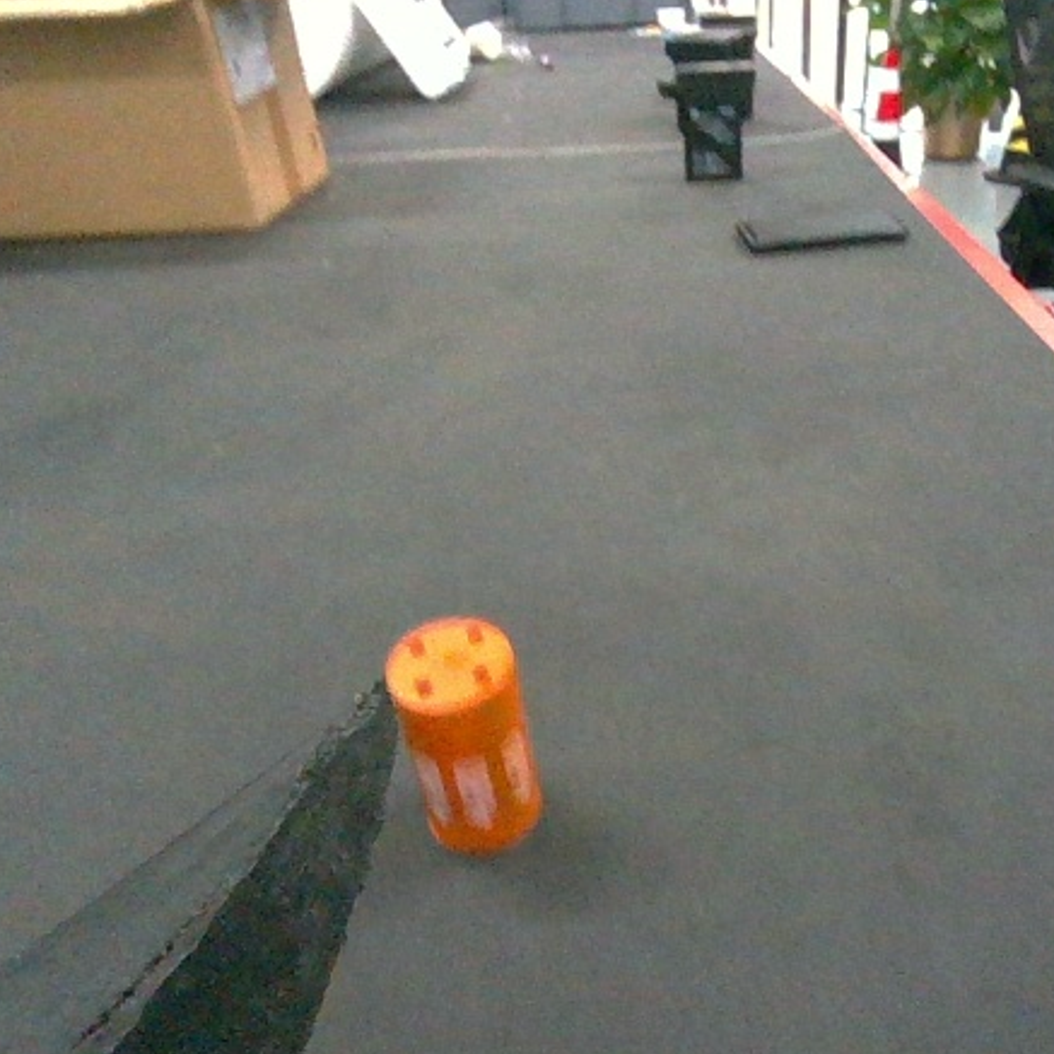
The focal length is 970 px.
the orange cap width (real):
4.1 cm.
